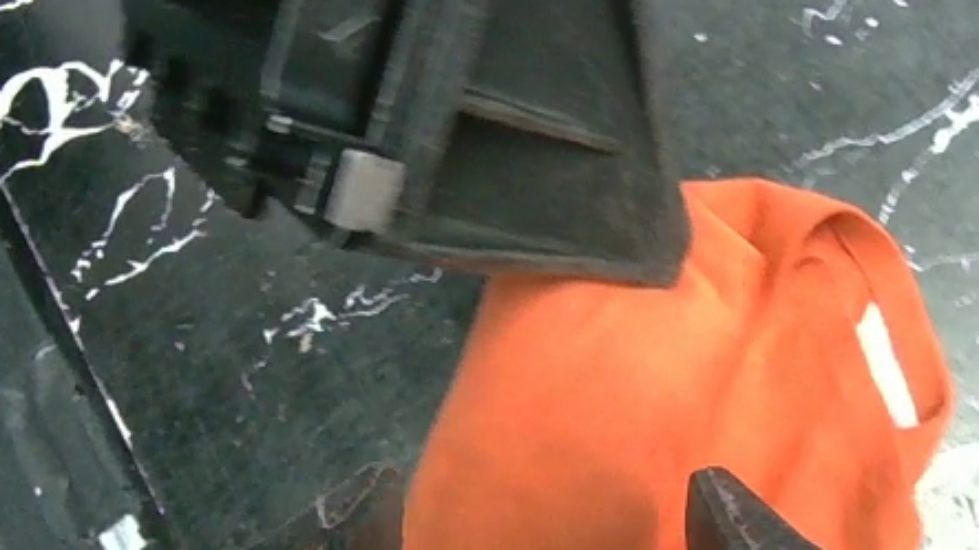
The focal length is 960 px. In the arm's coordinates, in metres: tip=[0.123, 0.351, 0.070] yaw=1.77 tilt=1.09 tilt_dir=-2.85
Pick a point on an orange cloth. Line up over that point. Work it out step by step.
Orange cloth: pixel (630, 385)
Spot straight below the gripper: (572, 501)
Error right in the image: about 0.010 m
Error up in the image: about 0.021 m
Image right, in the arm's axes = (cos(yaw), sin(yaw)) = (cos(1.77), sin(1.77)) = (-0.198, 0.980)
Image up, in the arm's axes = (-sin(yaw), cos(yaw)) = (-0.980, -0.198)
Move = error right * image right + error up * image up = 0.010 * (-0.198, 0.980) + 0.021 * (-0.980, -0.198) = (-0.023, 0.006) m
New position = tip + move = (0.123, 0.351) + (-0.023, 0.006) = (0.100, 0.357) m
Distance to move = sqrt((-0.023)^2 + 0.006^2) = 0.024 m
Lined up before the move (within 0.02 m)? 0.024 >= 0.02, so no
